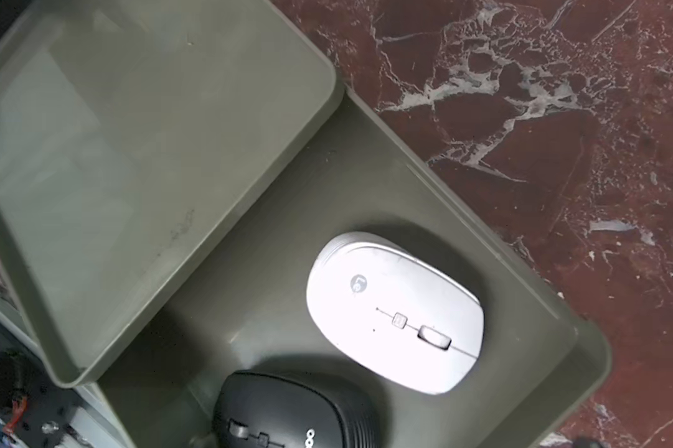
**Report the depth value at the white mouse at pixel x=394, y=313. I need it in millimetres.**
209 mm

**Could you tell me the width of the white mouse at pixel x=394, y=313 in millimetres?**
57 mm

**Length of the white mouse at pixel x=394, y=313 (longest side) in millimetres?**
95 mm

